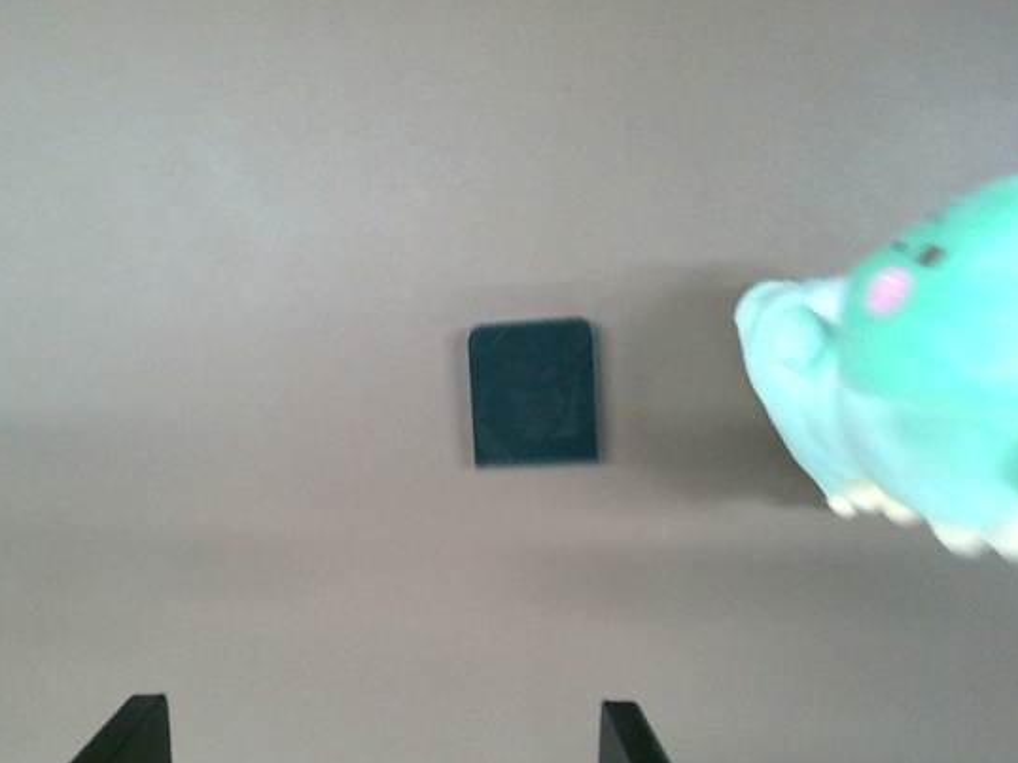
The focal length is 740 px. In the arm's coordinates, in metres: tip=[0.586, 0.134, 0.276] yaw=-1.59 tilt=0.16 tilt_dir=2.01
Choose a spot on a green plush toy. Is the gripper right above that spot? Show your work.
Green plush toy: pixel (928, 390)
Going straight down, the gripper lands at: (484, 463)
Offset right in the image ~ 0.166 m
Offset up in the image ~ 0.061 m
Image right, in the arm's axes = (cos(yaw), sin(yaw)) = (cos(-1.59), sin(-1.59)) = (-0.019, -1.000)
Image up, in the arm's axes = (-sin(yaw), cos(yaw)) = (1.000, -0.019)
Move = offset right * image right + offset up * image up = 0.166 * (-0.019, -1.000) + 0.061 * (1.000, -0.019) = (0.058, -0.167) m
Target = tip + move = (0.586, 0.134) + (0.058, -0.167) = (0.644, -0.033) m
Distance to move = sqrt(0.058**2 + (-0.167)**2) = 0.177 m
Lined up (within 0.02 m)? 0.177 >= 0.02, so no
